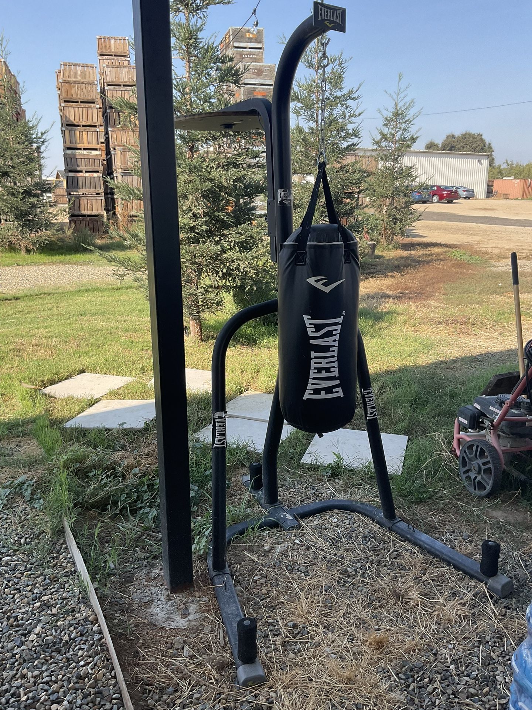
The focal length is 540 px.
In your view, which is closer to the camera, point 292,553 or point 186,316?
point 292,553

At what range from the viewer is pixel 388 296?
852 cm

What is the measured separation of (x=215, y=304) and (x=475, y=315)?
3716mm

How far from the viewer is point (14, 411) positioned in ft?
12.9

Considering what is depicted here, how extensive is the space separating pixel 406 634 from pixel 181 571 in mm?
874

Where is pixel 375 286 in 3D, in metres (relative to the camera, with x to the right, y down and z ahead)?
(1.92, -1.20, 9.41)

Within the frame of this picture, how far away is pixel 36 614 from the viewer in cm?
196

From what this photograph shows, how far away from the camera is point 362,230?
907 cm

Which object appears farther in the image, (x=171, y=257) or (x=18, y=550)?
(x=18, y=550)

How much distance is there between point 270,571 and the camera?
7.43ft

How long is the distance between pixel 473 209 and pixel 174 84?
24.1 meters

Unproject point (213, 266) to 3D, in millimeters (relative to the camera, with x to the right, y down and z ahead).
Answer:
(-505, -845, 5156)

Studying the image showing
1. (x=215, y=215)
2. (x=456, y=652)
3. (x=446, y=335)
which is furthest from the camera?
(x=446, y=335)

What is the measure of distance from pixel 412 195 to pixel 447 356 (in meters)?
8.31

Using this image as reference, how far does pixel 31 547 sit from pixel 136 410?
1604mm

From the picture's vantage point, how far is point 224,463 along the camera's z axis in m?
2.13

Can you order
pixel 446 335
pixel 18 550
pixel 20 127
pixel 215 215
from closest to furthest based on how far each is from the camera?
pixel 18 550 < pixel 215 215 < pixel 446 335 < pixel 20 127

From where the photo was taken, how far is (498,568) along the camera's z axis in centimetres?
228

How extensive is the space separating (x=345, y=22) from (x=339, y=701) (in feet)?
7.28

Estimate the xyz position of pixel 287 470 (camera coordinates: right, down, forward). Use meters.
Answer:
(0.13, 0.68, 3.18)

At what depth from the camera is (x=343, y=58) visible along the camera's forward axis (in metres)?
8.52

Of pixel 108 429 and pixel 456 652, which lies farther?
pixel 108 429

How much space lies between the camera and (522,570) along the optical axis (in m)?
2.27
